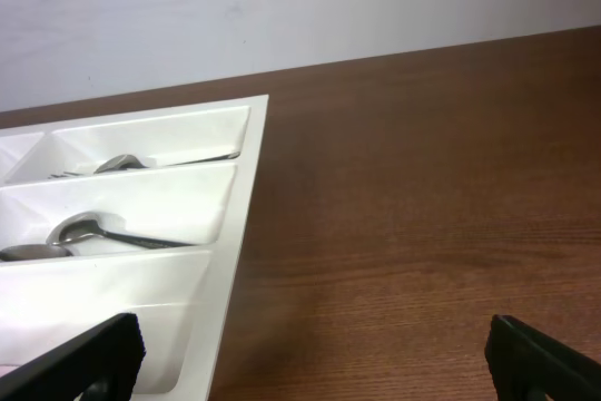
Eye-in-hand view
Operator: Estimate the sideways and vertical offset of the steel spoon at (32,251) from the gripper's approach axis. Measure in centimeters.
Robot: It's 25 cm left and 11 cm down in the gripper's frame.
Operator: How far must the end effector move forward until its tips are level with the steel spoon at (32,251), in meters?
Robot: Something like 0.20 m.
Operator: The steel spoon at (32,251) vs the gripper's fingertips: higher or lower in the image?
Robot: The steel spoon at (32,251) is higher in the image.
